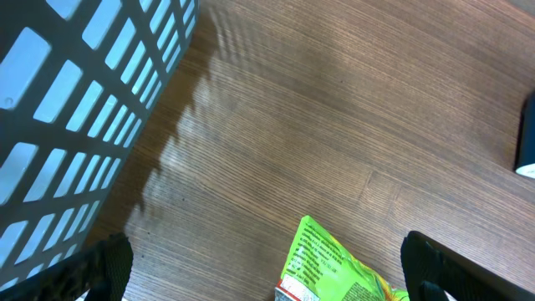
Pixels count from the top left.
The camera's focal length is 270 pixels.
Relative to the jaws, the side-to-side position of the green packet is fifty-two millimetres to the right.
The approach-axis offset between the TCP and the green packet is one hundred four millimetres.
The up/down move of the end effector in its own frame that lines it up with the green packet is one hundred forty-one millimetres down.
